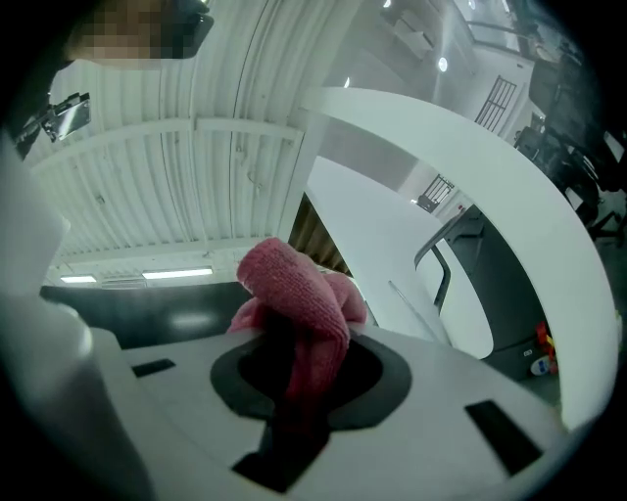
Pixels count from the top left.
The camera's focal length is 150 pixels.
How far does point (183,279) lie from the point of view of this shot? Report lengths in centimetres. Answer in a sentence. From the lens, point (183,279) is about 263.8 centimetres away.
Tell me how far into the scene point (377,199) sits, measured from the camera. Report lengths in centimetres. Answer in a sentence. The depth of point (377,199) is 241.2 centimetres.
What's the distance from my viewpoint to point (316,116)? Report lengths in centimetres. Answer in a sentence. In camera coordinates, point (316,116) has a depth of 119.2 centimetres.
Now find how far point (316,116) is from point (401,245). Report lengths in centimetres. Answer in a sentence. The actual distance between point (401,245) and point (316,116) is close to 167.9 centimetres.
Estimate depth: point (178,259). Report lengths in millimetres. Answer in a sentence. The estimated depth of point (178,259) from the camera is 2196 millimetres.
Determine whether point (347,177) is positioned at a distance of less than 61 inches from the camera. Nope
